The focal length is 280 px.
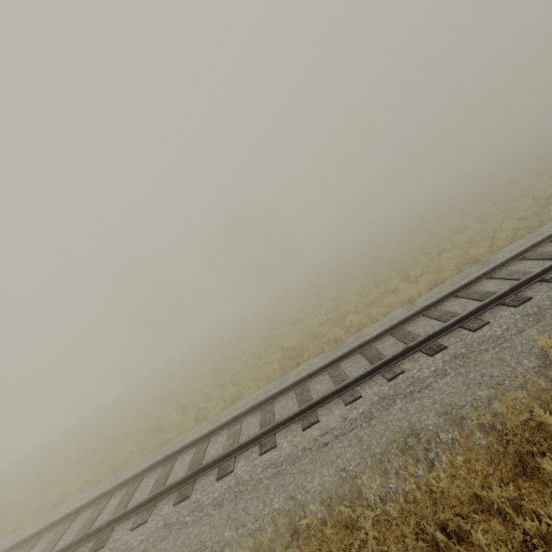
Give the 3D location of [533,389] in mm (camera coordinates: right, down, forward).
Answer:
(4103, 1807, 4398)

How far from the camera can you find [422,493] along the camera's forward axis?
159 inches

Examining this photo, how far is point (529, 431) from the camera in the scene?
3.95 m

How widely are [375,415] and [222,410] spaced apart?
7.23 meters

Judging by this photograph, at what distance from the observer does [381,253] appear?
23375 mm

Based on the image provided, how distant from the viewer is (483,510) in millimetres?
3635

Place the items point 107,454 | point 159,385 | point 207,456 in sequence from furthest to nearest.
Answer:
point 159,385 → point 107,454 → point 207,456

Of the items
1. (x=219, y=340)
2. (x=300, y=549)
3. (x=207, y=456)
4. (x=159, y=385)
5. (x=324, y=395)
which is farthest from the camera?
(x=219, y=340)

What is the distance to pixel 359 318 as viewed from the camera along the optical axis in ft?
35.5

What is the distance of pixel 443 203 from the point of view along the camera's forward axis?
31.9m

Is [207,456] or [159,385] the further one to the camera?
[159,385]

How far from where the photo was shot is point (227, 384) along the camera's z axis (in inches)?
523

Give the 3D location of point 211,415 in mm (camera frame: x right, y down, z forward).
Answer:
(-2521, 5465, 10828)

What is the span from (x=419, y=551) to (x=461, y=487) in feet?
3.90

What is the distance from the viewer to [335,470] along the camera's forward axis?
480cm

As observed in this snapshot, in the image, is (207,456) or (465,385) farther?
(207,456)

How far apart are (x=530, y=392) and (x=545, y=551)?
7.00ft

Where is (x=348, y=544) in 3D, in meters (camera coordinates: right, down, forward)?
(1.02, 3.74, 3.85)

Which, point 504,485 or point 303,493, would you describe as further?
point 303,493

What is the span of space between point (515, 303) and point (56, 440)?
3207 centimetres

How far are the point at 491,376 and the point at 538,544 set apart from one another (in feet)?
7.94

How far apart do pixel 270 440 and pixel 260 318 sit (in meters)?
19.1
